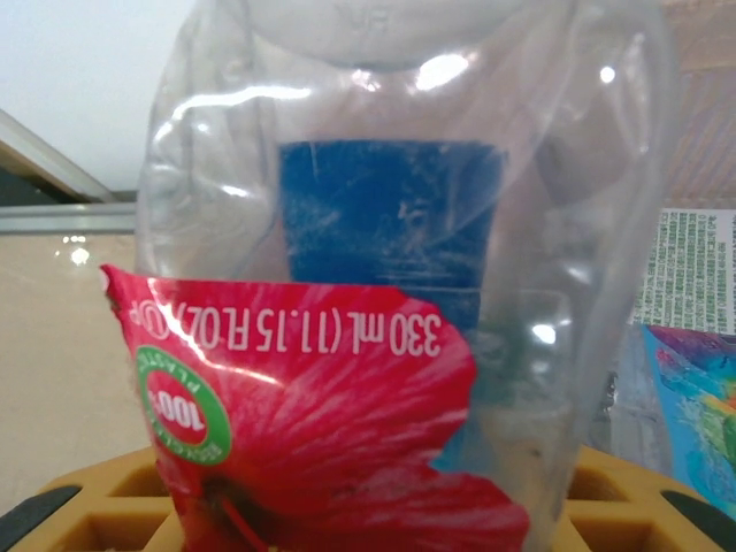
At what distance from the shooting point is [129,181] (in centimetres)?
65.7

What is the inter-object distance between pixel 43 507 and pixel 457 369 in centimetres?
5.9

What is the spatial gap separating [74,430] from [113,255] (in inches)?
8.02

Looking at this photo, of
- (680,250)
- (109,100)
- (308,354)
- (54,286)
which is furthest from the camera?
(54,286)

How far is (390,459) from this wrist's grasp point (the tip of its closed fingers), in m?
0.06

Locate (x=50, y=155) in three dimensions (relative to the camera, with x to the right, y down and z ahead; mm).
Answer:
(-435, -162, 619)

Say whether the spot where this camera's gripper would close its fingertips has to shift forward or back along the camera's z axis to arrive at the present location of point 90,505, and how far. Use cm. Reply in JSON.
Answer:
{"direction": "back", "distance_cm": 3.4}

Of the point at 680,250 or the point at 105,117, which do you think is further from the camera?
the point at 105,117

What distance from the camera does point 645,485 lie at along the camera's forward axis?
0.210 feet

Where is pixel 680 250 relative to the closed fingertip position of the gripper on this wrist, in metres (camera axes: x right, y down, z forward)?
(0.113, -0.042, 0.068)

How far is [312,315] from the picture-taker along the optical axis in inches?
1.43

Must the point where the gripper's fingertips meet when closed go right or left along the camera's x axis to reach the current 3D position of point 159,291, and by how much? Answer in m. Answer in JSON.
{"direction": "left", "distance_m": 0.018}

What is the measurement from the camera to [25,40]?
0.43 meters

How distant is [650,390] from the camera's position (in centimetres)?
11.0

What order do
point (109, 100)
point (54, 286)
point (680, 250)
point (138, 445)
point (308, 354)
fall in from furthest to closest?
point (54, 286) → point (109, 100) → point (138, 445) → point (680, 250) → point (308, 354)

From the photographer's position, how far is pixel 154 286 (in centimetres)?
3.8

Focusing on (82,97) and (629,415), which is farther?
(82,97)

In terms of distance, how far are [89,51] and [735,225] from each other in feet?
1.71

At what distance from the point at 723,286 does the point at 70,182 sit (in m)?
0.78

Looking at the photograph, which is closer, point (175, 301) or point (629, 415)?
point (175, 301)

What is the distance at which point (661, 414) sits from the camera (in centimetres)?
10.1

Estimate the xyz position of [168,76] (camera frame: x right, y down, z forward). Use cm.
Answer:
(-19.2, -19.1, 43.7)

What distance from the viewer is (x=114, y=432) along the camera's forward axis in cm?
45.1

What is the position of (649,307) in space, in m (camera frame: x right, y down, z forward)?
(0.099, 0.012, 0.156)

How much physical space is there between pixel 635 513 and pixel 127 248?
0.59m

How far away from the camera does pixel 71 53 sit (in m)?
0.44

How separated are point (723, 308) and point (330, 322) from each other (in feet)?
0.55
